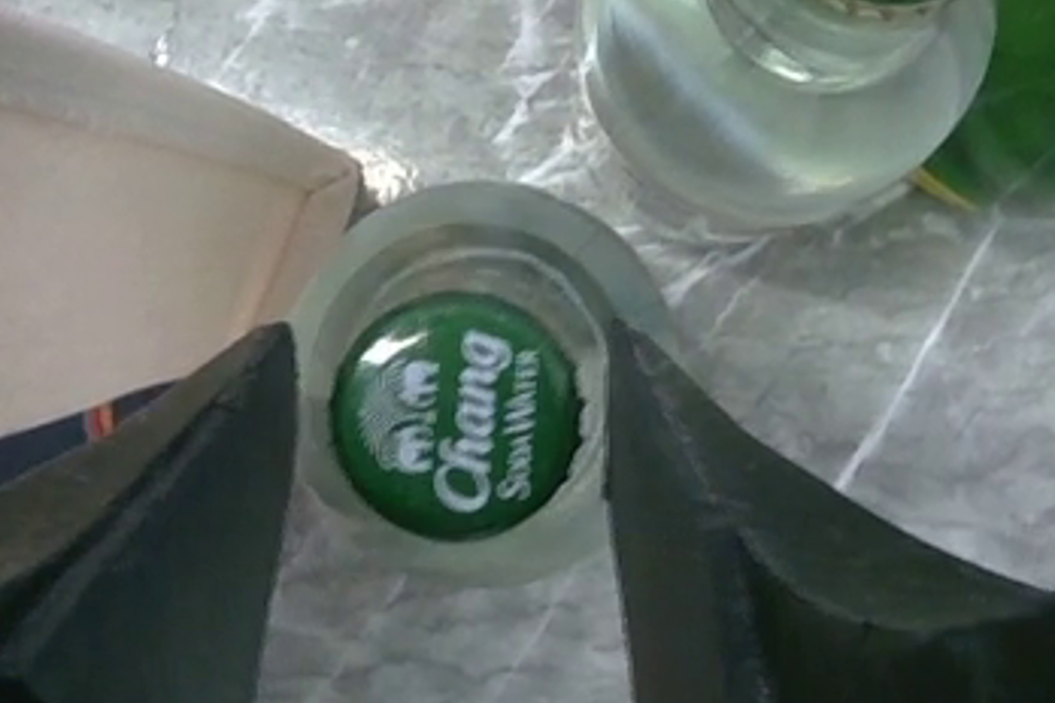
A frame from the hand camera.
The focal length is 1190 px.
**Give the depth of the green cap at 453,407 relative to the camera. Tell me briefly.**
The depth of the green cap at 453,407 is 0.124 m.

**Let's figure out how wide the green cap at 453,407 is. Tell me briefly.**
The physical width of the green cap at 453,407 comes out to 0.026 m.

